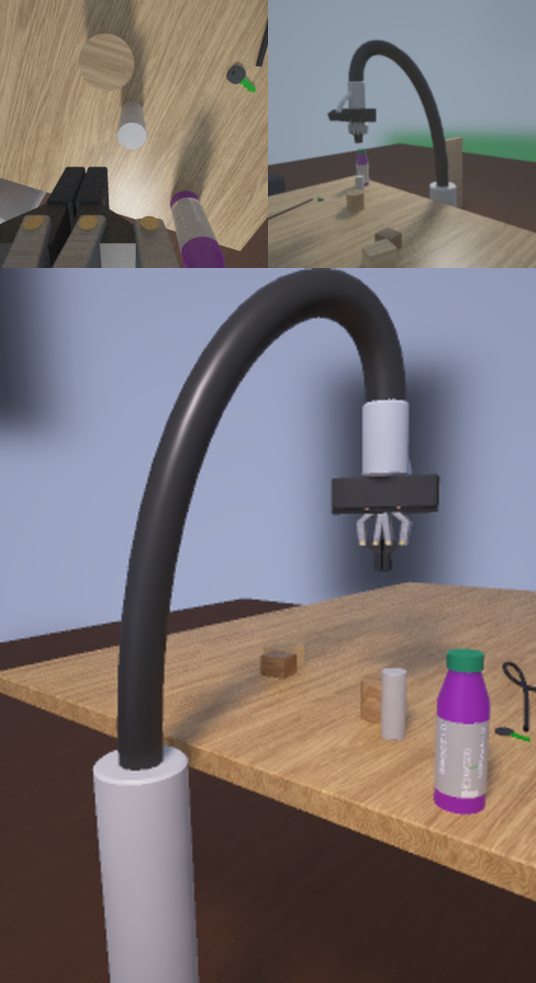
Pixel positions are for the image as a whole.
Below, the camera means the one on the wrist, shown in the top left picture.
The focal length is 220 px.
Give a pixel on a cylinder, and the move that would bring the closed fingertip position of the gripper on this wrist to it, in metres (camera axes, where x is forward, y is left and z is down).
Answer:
(131, 126), offset (0.107, -0.016, -0.029)

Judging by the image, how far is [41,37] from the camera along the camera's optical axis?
9.30 inches

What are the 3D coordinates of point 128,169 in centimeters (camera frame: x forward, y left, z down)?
(30.0, 0.8, 4.9)

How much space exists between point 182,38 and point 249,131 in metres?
0.14

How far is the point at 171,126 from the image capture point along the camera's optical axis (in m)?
0.28

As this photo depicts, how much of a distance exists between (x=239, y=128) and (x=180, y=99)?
3.45 inches

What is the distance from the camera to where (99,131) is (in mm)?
278

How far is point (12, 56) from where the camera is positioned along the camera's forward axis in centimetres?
24.3

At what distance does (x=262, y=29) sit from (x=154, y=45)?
117 millimetres

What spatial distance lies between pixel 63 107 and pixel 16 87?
59 mm

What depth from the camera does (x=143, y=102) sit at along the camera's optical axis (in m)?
0.26

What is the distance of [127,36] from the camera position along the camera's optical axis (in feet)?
0.78

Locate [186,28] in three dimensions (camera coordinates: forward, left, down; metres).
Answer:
(0.234, -0.057, -0.113)

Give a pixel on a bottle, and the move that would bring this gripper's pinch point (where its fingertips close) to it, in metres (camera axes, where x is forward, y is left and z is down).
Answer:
[195,233], offset (0.158, -0.087, 0.088)

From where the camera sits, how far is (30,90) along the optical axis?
258mm

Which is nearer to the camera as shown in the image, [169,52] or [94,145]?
[169,52]

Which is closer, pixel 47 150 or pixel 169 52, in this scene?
pixel 169 52

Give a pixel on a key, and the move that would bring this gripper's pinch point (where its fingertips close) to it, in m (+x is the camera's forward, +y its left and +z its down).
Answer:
(239, 77), offset (0.164, -0.140, -0.087)

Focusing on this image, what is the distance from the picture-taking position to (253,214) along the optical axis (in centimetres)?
33.1
